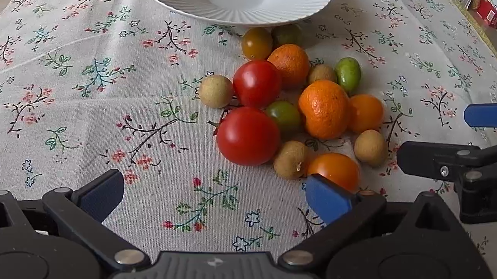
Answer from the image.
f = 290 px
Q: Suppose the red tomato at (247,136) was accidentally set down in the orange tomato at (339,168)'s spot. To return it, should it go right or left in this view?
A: left
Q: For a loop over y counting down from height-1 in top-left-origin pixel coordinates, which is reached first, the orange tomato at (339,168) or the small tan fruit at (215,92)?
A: the orange tomato
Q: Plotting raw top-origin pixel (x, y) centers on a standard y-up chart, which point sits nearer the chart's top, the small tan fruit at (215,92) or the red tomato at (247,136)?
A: the red tomato
